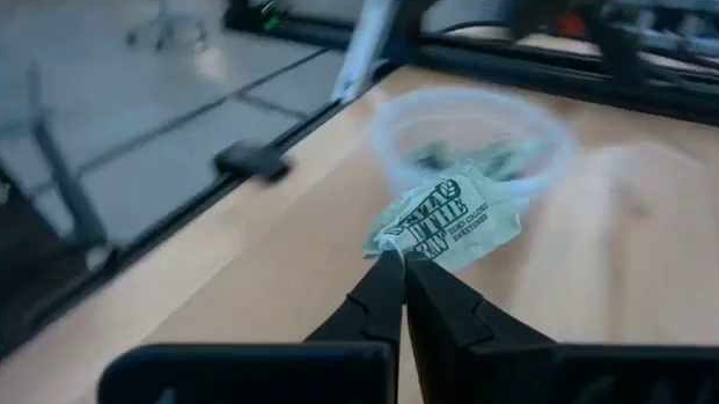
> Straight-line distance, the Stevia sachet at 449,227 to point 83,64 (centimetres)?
approximately 361.3 centimetres
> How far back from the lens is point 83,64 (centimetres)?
approximately 285.0 centimetres
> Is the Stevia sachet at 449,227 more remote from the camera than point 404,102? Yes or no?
no
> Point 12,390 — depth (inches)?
approximately 6.1 inches
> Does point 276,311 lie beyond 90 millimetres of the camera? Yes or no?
yes
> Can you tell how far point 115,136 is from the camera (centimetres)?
approximately 198.8 centimetres
